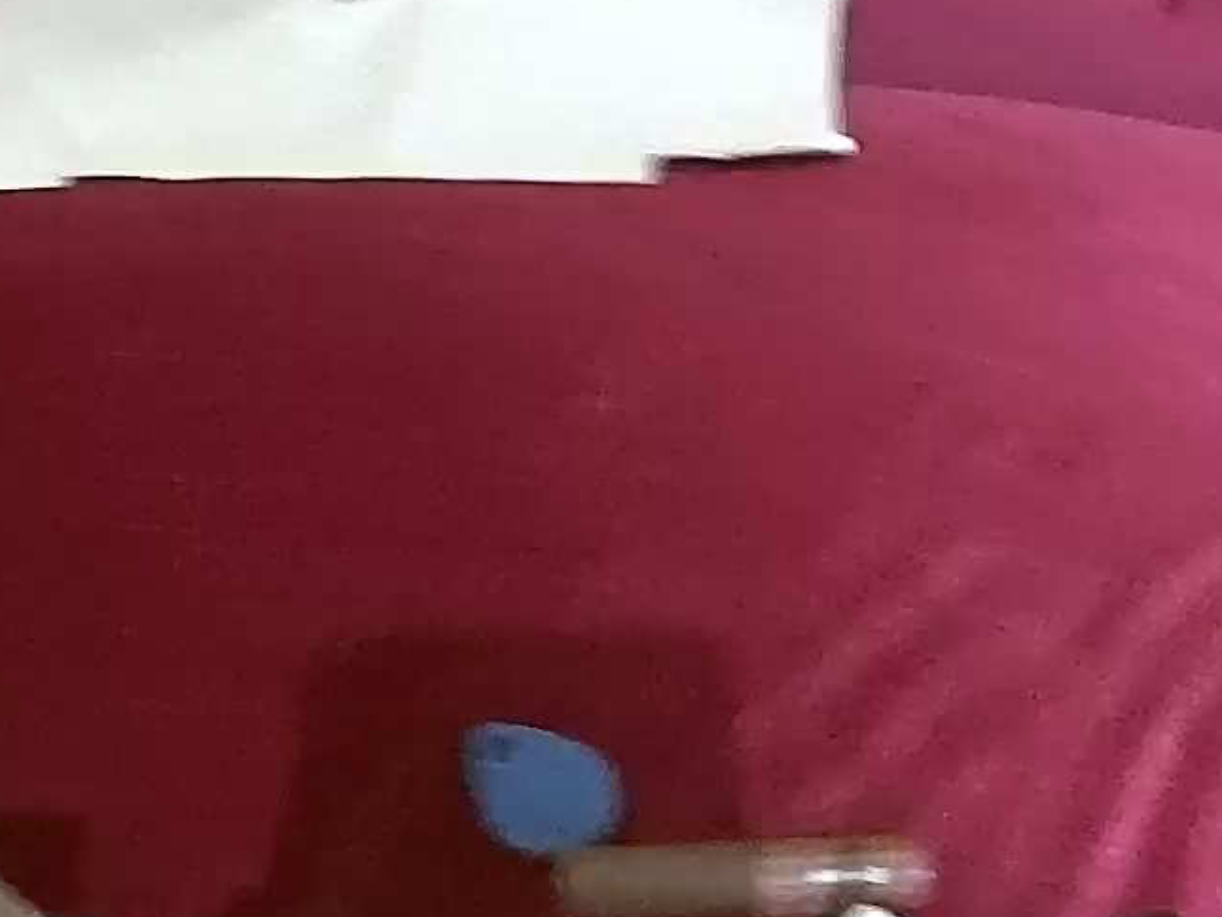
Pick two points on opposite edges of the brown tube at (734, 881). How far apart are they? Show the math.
Actual size ≈ 7.5 cm
Edges: (559, 889), (932, 874)
Size in the image = √((932 − 559)² + (889 − 874)²) = 373 px
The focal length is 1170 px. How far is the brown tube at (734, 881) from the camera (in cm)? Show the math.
Distance from the camera = focal length × actual size / size in the image = 1170 × 7.5 / 373 = 23.5 cm
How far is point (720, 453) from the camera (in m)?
0.29
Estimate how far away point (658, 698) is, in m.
0.26
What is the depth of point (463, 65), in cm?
34.6
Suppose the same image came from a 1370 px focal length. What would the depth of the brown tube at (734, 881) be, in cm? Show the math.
Distance from the camera = focal length × actual size / size in the image = 1370 × 7.5 / 373 = 27.5 cm
